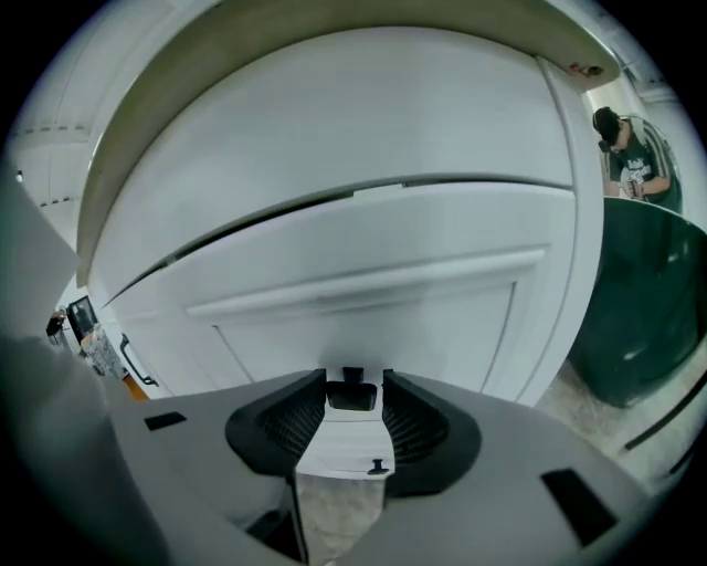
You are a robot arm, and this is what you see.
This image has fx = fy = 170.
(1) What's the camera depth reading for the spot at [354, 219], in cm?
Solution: Approx. 7.7 cm
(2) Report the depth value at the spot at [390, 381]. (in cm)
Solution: Approx. 9.6 cm
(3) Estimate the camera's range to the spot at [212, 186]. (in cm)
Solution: Approx. 8.6 cm
